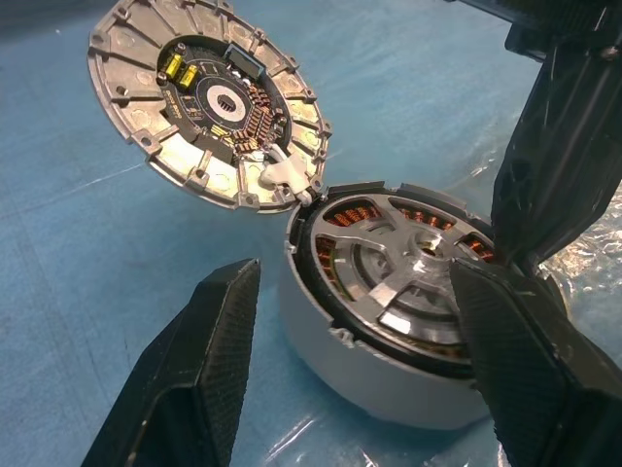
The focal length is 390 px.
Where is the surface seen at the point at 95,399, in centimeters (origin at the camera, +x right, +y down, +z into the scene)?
(-8.3, 6.3, 14.5)

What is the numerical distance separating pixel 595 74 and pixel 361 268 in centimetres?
8.2

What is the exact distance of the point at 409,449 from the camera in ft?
0.440

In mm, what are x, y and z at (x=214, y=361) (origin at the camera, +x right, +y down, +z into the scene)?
(-17, 22, 67)

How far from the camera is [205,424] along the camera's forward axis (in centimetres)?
6.4

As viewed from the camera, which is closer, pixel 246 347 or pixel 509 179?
pixel 246 347

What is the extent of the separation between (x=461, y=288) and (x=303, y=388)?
0.078m

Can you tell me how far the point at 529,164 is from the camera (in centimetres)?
11.5

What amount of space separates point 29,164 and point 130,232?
4.16 inches

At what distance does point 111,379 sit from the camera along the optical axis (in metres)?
0.149

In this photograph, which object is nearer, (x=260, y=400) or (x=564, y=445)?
(x=564, y=445)

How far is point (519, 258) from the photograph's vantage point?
0.123 m

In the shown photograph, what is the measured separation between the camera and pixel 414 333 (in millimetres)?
108

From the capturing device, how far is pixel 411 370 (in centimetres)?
10.1

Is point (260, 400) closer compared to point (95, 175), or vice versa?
point (260, 400)

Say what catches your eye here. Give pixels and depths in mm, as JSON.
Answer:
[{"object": "housing wall", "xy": [379, 380], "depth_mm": 106}]

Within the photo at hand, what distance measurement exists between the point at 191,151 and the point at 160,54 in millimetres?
38

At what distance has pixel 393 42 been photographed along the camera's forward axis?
1.105ft
